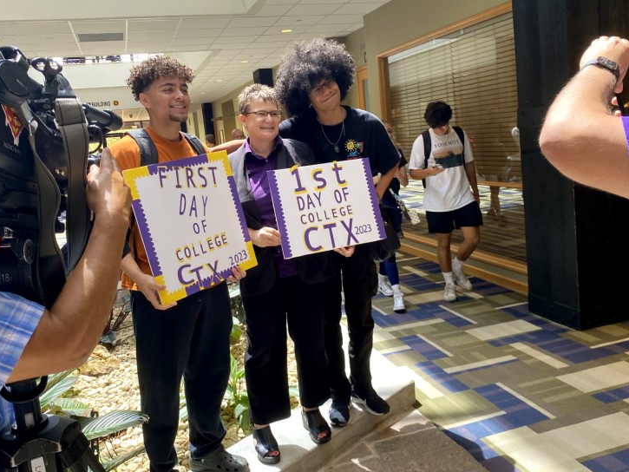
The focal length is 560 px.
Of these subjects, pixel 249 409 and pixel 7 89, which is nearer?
pixel 7 89

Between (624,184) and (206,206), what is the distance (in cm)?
145

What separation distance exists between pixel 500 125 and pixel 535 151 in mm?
1251

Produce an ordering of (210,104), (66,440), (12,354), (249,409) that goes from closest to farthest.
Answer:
(12,354) < (66,440) < (249,409) < (210,104)

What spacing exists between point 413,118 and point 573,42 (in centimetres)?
331

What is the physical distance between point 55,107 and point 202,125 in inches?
971

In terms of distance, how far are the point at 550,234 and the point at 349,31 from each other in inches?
258

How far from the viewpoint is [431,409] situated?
2.90 meters

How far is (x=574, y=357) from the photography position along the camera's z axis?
11.1 feet

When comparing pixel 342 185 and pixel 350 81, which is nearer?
pixel 342 185

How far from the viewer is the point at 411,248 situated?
6740 millimetres

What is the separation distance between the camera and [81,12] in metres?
7.09

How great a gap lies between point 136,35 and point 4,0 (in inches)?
84.0

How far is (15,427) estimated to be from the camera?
1006mm

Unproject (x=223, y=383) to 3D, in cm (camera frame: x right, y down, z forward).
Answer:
(-36, 58, 220)

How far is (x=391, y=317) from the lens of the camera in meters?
4.45

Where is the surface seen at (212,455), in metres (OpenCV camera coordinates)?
(-0.40, 0.86, 2.20)

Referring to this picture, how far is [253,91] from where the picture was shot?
7.90ft

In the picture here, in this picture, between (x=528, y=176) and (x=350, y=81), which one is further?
(x=528, y=176)

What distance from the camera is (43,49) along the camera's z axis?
9252mm

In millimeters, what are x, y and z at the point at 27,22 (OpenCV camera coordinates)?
(-3702, -2758, 7205)

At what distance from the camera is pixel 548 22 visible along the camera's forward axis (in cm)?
367

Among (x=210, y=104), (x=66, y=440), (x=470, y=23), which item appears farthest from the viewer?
(x=210, y=104)
